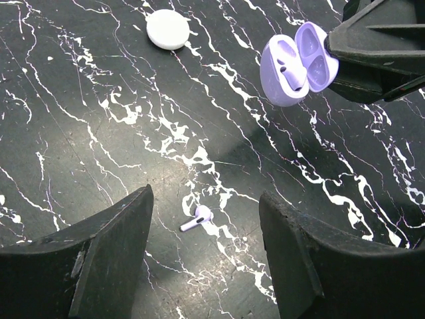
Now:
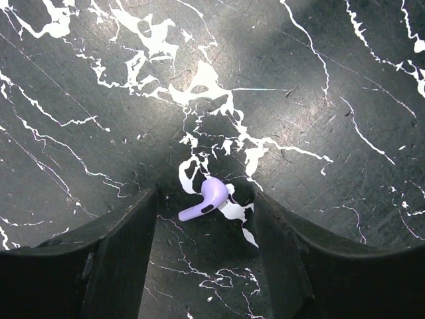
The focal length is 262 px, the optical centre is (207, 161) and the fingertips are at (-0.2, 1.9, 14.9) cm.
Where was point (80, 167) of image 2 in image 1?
[124, 192]
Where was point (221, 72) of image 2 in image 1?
[209, 153]
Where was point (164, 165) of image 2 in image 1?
[174, 197]
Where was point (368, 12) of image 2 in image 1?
[276, 137]
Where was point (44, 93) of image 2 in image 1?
[113, 148]
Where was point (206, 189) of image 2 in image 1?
[199, 210]
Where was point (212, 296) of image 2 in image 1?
[196, 292]
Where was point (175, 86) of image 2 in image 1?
[185, 156]
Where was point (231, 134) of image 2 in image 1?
[213, 184]
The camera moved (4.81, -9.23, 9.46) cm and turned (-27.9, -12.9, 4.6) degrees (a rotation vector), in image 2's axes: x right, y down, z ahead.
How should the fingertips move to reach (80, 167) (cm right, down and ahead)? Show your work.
In image 1: (124, 192)
Lens distortion: small
Without the rotation = (124, 192) rotated by (27.9, 12.9, -4.6) degrees = (181, 65)
Shift in y = 65 − 167 = -102 px
Pixels from centre = 65 − 161 = -96 px
Depth = (focal length × move down − pixels from centre × move ahead) / shift = (262 × (-9.23) − (-96) × 9.46) / (-102) = (-2418.26 − (-908.16)) / (-102) = -1510.1 / (-102) = 14.8 cm
Right of the camera = (x − centre x) × depth / focal length = (80 − 207) × 14.8 / 262 = -7.2 cm
Down from the camera = (y − centre y) × depth / focal length = (167 − 161) × 14.8 / 262 = 0.3 cm
Offset = (right, down, depth) − fingertips = (-7.2, 0.3, 14.8) − (-0.2, 1.9, 14.9) = (-7.0, -1.6, -0.1) cm
Between the fingers? no
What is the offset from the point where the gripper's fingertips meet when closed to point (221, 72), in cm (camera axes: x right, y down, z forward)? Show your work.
In image 1: (209, 153)
Lens distortion: small
Without the rotation = (209, 153) rotated by (27.9, 12.9, -4.6) degrees = (269, 6)
Shift in y = 6 − 72 = -66 px
Pixels from centre = 6 − 161 = -155 px
Depth = (focal length × move down − pixels from centre × move ahead) / shift = (262 × (-9.23) − (-155) × 9.46) / (-66) = (-2418.26 − (-1466.3)) / (-66) = -951.96 / (-66) = 14.4 cm
Right of the camera = (x − centre x) × depth / focal length = (221 − 207) × 14.4 / 262 = 0.8 cm
Down from the camera = (y − centre y) × depth / focal length = (72 − 161) × 14.4 / 262 = -4.9 cm
Offset = (right, down, depth) − fingertips = (0.8, -4.9, 14.4) − (-0.2, 1.9, 14.9) = (1.0, -6.8, -0.5) cm
Between the fingers? no
